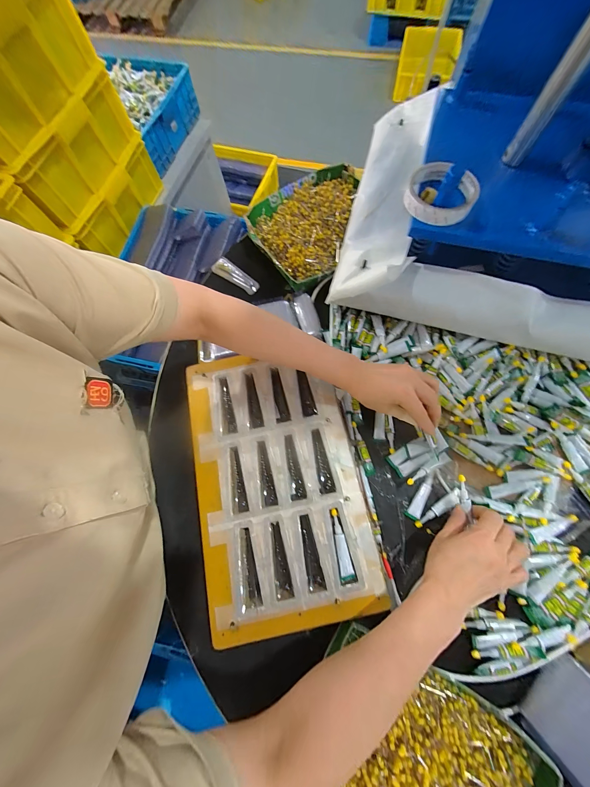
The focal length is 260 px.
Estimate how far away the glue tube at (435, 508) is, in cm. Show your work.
Edge pixels: (415, 524), (458, 496)
Actual span ≈ 7.5 cm
Apparent span = sqrt((458 - 415)^2 + (524 - 496)^2) = 51 px
Depth = focal length * actual span / apparent span = 260 * 7.5 / 51 = 38.2 cm
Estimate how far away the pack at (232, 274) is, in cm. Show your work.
Edge pixels: (215, 263), (258, 289)
Actual span ≈ 10.1 cm
Apparent span = sqrt((258 - 215)^2 + (289 - 263)^2) = 50 px
Depth = focal length * actual span / apparent span = 260 * 10.1 / 50 = 52.5 cm
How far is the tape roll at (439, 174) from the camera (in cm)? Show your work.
Edge pixels: (404, 194), (479, 194)
Actual span ≈ 10.3 cm
Apparent span = 479 - 404 = 75 px
Depth = focal length * actual span / apparent span = 260 * 10.3 / 75 = 35.7 cm
